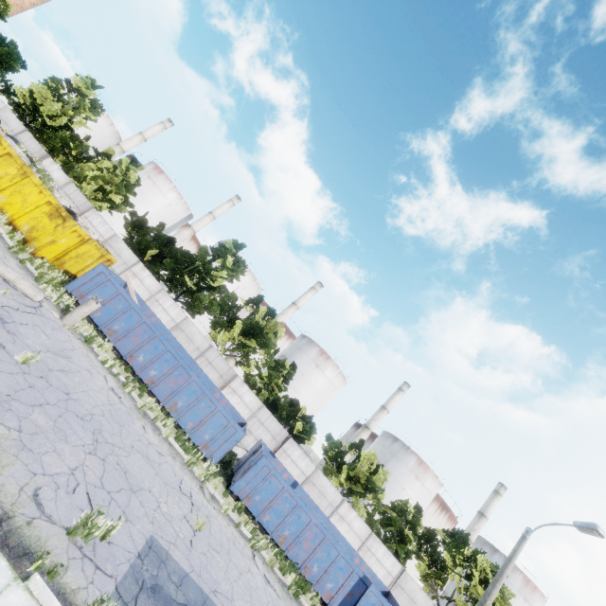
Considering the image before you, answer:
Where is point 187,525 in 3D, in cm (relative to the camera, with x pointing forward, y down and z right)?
(911, 668, -349)

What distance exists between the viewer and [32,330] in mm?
9641

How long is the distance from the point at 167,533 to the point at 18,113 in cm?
3626

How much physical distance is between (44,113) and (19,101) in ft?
7.86

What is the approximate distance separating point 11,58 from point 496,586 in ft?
182

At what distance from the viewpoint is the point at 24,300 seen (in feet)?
35.0

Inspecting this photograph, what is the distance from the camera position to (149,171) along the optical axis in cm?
5756

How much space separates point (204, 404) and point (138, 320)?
218 inches

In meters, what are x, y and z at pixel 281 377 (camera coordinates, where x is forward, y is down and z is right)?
(31.08, 7.62, -2.19)

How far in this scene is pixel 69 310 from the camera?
13.3m

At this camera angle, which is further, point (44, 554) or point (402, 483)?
point (402, 483)

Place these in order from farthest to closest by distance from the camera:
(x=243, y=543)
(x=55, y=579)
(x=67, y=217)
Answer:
(x=67, y=217)
(x=243, y=543)
(x=55, y=579)

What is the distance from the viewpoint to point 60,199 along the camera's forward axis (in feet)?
58.5

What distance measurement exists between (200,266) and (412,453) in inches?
1923

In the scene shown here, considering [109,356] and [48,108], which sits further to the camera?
[48,108]

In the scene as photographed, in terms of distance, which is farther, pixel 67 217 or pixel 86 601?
pixel 67 217

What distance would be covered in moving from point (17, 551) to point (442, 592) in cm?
6606

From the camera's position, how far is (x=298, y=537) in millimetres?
14297

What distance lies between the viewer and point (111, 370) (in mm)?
13148

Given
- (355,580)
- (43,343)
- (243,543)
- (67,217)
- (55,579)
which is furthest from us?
(67,217)

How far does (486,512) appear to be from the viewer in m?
52.3

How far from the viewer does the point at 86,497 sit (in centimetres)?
637

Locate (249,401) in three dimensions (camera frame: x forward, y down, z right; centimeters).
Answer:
(2209, 715, -390)
